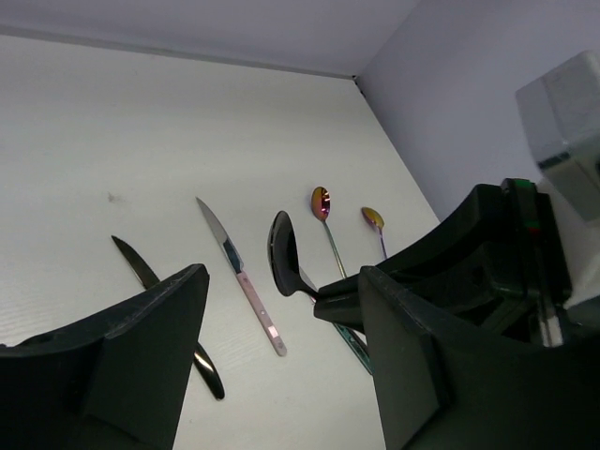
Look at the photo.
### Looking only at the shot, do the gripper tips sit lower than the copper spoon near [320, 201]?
yes

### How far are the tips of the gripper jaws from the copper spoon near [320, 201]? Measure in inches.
17.4

